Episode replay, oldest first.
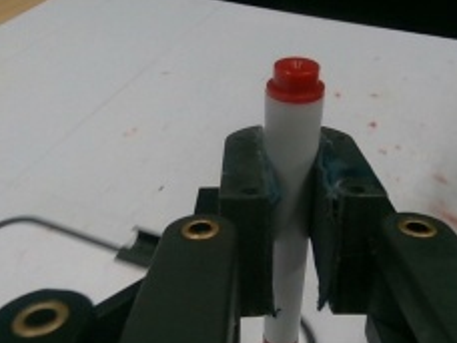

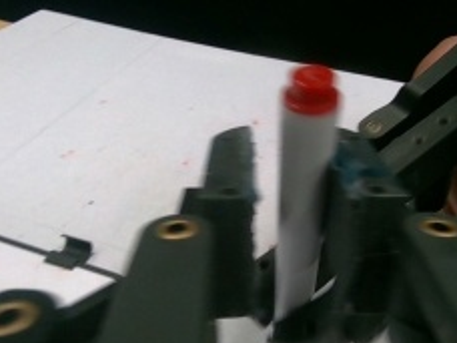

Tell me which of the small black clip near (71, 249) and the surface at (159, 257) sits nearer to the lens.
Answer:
The surface at (159, 257).
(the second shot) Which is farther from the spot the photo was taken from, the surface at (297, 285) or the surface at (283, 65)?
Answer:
The surface at (283, 65).
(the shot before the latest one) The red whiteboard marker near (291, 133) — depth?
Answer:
~9.3 centimetres.
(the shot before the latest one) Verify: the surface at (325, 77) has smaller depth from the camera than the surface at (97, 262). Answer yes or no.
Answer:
No.
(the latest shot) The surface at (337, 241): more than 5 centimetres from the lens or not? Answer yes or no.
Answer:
Yes.
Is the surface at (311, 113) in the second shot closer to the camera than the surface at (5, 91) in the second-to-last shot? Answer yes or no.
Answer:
Yes.
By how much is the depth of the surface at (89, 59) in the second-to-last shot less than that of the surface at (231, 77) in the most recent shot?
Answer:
6.6 centimetres.
